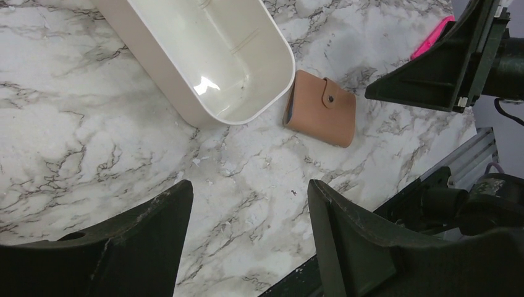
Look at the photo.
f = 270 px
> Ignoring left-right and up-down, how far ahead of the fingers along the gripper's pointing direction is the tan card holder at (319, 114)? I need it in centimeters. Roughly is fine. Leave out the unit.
17
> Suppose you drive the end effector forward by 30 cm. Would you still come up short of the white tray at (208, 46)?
no
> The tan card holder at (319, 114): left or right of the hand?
right
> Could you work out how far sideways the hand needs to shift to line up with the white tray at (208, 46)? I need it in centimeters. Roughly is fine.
left by 5
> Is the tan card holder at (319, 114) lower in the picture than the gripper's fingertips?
no
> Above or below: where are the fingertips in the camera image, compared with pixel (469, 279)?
above
